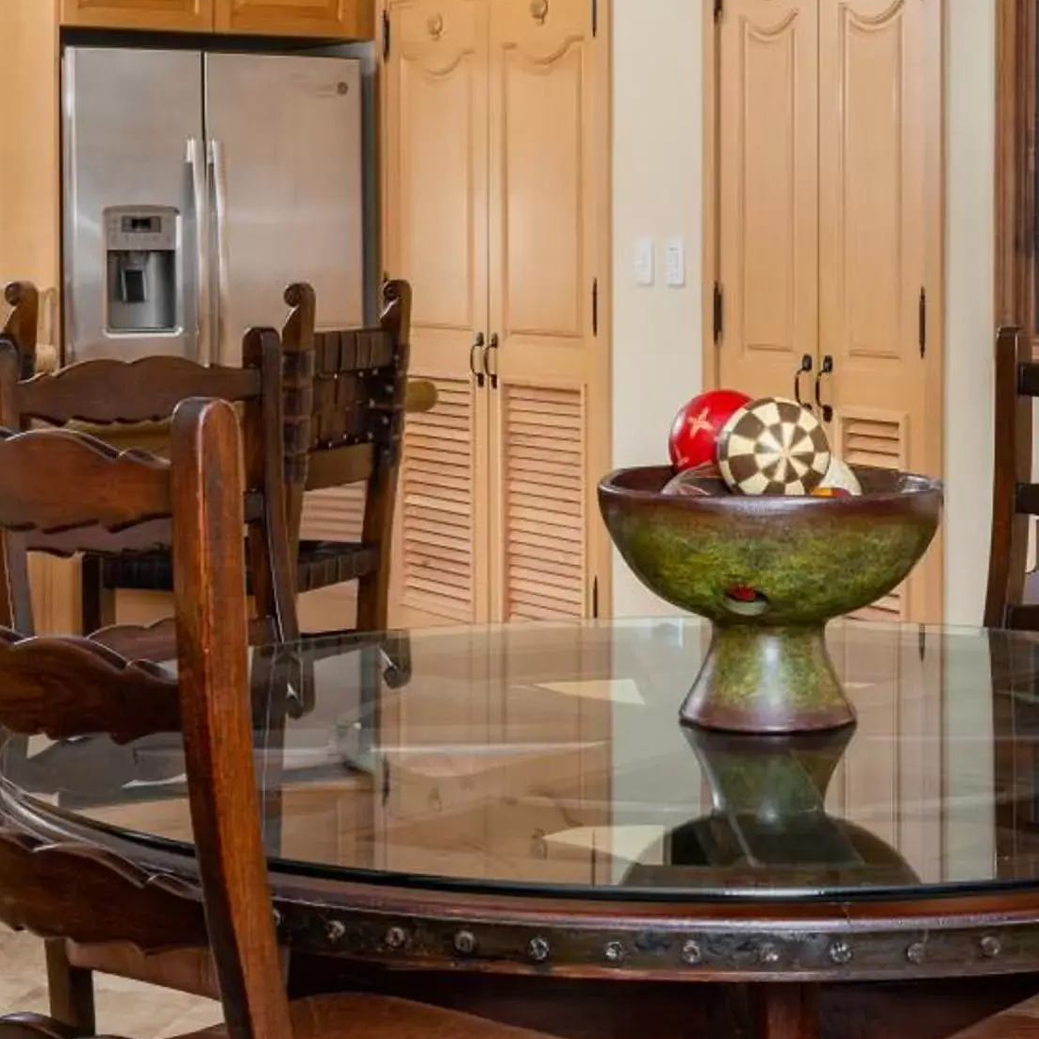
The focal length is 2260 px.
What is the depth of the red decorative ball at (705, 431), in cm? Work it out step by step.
Edges: (726, 388), (677, 470)
True size ≈ 8.4 cm
Size in pixels = √((726 - 677)² + (470 - 388)²) = 96 px
Distance = focal length · true size / size in pixels = 2260 · 8.4 / 96 = 197.8 cm
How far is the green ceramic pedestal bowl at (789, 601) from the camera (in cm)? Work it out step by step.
Edges: (600, 513), (942, 513)
True size ≈ 28.6 cm
Size in pixels = 942 - 600 = 342 px
Distance = focal length · true size / size in pixels = 2260 · 28.6 / 342 = 189.0 cm
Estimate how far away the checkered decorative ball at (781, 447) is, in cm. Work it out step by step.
Edges: (715, 448), (832, 448)
True size ≈ 10.0 cm
Size in pixels = 832 - 715 = 117 px
Distance = focal length · true size / size in pixels = 2260 · 10.0 / 117 = 193.2 cm
